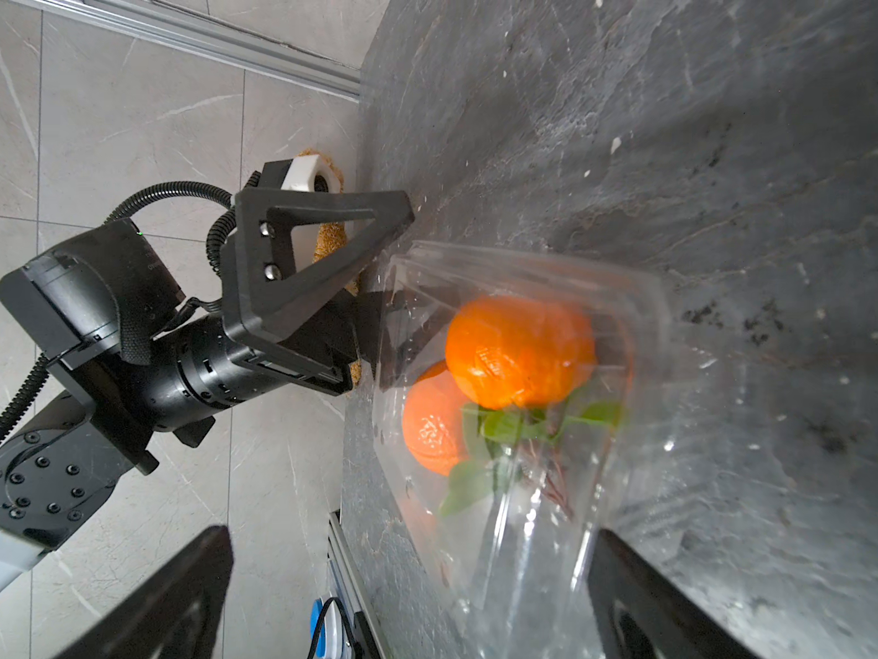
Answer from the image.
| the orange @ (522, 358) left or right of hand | right |
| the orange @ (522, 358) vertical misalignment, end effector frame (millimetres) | up: 13 |
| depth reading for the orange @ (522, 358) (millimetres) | 148 |
